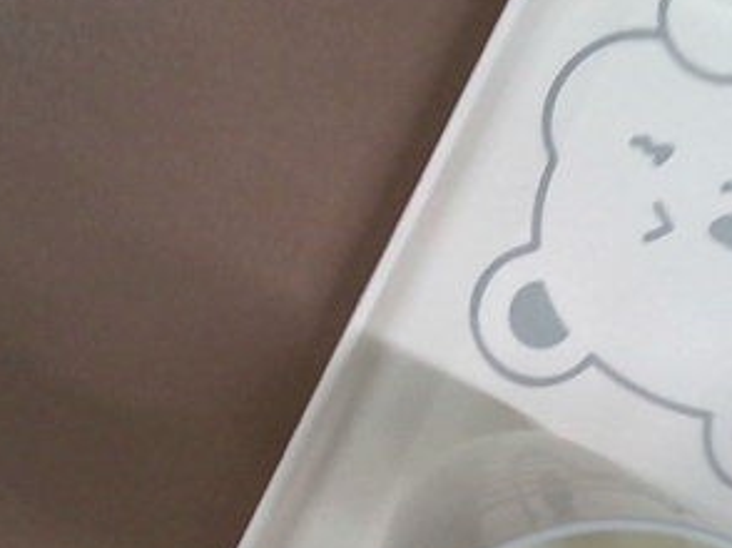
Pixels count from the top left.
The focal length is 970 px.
1. How far back from the lens is the spot at pixel (3, 399)? I need it in m. Format: JSON
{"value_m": 0.213}
2. At what distance from the camera does the spot at pixel (491, 452) appear? I need it in m. Format: JSON
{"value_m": 0.205}
3. distance camera the spot at pixel (489, 265)
I need it in m. Format: JSON
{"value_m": 0.213}
4. What's the depth to the spot at pixel (257, 302)? I need it in m. Format: JSON
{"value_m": 0.215}
5. Depth to the spot at pixel (688, 444), please. I need it in m. Format: JSON
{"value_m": 0.218}
6. what depth is the spot at pixel (305, 389) at
I need it in m. Format: JSON
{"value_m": 0.216}
7. Between the spot at pixel (491, 452) and the spot at pixel (688, 444), how far is it? I need it in m. Format: JSON
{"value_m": 0.049}
